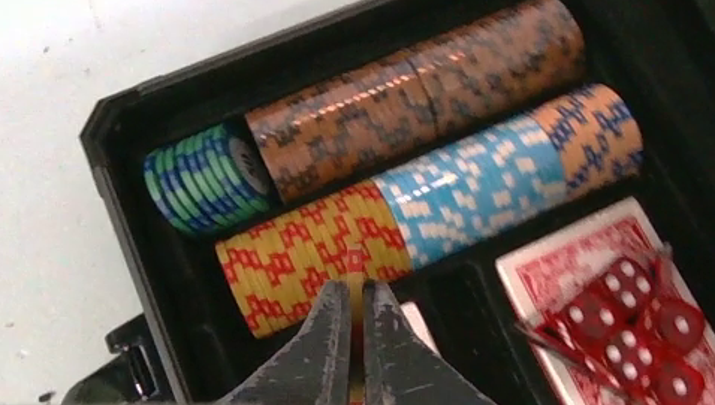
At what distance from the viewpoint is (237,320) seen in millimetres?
240

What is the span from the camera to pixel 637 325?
0.232 meters

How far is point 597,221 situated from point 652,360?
58 millimetres

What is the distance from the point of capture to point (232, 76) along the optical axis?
0.839 feet

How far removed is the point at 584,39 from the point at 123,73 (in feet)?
0.676

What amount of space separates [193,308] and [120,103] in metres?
0.082

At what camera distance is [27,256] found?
277 millimetres

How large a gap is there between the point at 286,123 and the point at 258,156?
0.081ft

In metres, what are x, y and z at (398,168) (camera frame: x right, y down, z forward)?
(0.016, -0.013, 0.250)

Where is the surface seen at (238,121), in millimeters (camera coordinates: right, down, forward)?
(-48, -32, 261)

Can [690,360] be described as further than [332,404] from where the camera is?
Yes

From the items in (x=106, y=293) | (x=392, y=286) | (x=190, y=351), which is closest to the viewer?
(x=190, y=351)

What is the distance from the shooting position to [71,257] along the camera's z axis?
0.277 metres

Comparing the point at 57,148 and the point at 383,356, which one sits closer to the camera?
the point at 383,356

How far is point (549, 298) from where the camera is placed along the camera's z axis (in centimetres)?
24.8

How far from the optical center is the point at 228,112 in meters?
0.259

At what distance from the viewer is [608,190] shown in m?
0.262

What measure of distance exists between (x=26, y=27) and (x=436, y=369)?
0.296 metres

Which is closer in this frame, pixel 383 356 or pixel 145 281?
pixel 383 356

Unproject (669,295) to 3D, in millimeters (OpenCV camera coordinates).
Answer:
(117, 35, 238)

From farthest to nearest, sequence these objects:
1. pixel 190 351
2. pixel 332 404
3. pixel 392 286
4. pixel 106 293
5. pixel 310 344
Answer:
pixel 106 293
pixel 392 286
pixel 190 351
pixel 310 344
pixel 332 404

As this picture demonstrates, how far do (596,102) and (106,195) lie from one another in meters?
0.188

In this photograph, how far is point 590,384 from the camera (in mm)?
238
